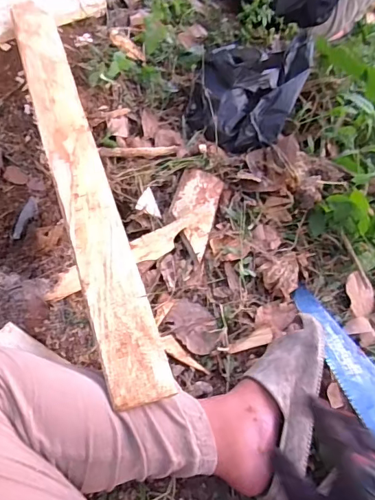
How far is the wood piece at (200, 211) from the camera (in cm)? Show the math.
Endpoints: (219, 178), (196, 256)
Actual size: about 16.0 cm
Size in pixels = sqrt((219 - 196)^2 + (256 - 178)^2) = 81 px
Focal length: about 430 px
Depth = focal length * actual size / size in pixels = 430 * 16.0 / 81 = 84.9 cm
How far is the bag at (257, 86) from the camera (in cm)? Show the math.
Endpoints: (187, 125), (312, 40)
Actual size: about 33.4 cm
Size in pixels = sqrt((312 - 187)^2 + (125 - 40)^2) = 151 px
Depth = focal length * actual size / size in pixels = 430 * 33.4 / 151 = 95.1 cm
